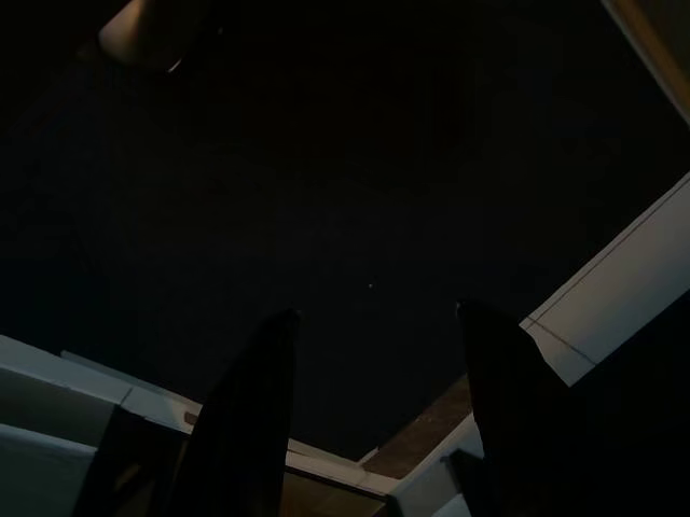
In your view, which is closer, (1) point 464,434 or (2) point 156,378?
(2) point 156,378

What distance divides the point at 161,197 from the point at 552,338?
813 mm

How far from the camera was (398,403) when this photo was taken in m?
0.950

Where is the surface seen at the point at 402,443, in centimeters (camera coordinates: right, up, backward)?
(13.0, -45.0, -102.8)

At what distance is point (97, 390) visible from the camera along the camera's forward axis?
2.755 ft

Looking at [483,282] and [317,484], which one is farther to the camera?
[317,484]

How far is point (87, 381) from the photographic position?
2.712 ft

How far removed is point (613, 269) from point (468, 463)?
58.8 centimetres

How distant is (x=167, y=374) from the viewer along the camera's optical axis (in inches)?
32.85

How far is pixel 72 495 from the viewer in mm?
742

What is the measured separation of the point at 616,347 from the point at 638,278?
7.36 inches

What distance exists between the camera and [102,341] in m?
0.781

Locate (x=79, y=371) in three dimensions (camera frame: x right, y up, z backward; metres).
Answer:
(-0.507, -0.221, -0.811)

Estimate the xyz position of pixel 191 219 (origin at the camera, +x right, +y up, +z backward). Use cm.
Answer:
(-24.6, 5.5, -67.9)

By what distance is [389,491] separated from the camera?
3.719 ft

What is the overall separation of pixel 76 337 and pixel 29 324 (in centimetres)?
7.6

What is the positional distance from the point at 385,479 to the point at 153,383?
62.8cm

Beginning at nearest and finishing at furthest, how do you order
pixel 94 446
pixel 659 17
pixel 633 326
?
pixel 659 17, pixel 94 446, pixel 633 326

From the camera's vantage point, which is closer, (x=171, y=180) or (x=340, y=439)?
(x=171, y=180)

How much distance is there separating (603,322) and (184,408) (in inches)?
35.38

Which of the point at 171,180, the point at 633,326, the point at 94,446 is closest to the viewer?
the point at 171,180

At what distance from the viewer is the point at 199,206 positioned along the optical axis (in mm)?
670

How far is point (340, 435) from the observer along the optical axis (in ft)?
3.232
